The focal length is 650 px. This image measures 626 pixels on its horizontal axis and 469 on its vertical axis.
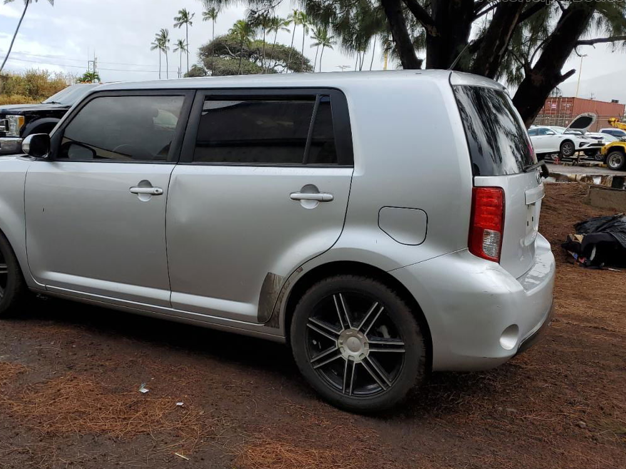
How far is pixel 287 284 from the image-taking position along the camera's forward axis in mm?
3550

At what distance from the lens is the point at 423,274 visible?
3.18m

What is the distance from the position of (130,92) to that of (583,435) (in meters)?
3.40

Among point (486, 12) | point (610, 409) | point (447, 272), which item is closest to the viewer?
point (447, 272)

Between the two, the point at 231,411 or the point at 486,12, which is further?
the point at 486,12

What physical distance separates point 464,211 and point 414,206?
0.24 metres

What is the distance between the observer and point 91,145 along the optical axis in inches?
171

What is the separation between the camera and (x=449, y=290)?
3.14 metres

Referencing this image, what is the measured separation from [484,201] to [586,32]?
19.8 ft

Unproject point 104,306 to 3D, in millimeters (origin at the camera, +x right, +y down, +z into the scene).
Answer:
(-1398, 484, 4290)

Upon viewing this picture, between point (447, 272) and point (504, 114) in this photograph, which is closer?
point (447, 272)

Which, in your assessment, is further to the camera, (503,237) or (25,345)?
(25,345)

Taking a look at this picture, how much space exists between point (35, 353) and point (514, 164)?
3139mm

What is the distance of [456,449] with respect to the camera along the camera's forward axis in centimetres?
318

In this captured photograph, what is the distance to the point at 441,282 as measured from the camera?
10.3ft

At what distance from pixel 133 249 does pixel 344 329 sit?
1.49 metres

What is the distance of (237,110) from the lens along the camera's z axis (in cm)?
382

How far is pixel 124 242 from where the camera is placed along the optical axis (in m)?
4.06

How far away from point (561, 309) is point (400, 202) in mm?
3241

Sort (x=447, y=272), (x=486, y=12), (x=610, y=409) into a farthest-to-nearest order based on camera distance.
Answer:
(x=486, y=12)
(x=610, y=409)
(x=447, y=272)

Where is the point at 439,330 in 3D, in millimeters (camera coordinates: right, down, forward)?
(614, 467, 3189)

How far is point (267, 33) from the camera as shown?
349 inches

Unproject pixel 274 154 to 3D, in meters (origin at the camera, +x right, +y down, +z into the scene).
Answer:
(-0.22, -0.45, 3.65)
